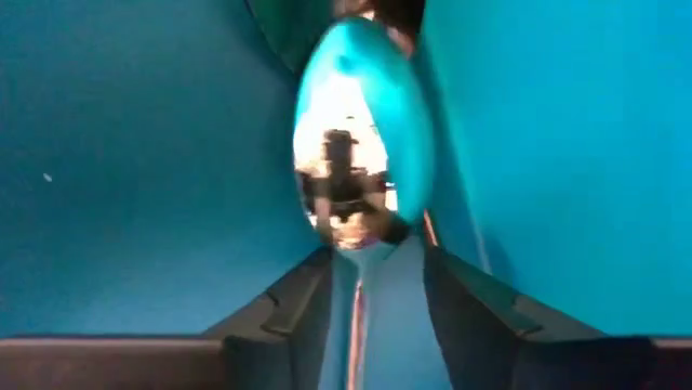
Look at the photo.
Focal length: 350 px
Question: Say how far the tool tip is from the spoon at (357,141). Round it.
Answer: I estimate 0.04 m.

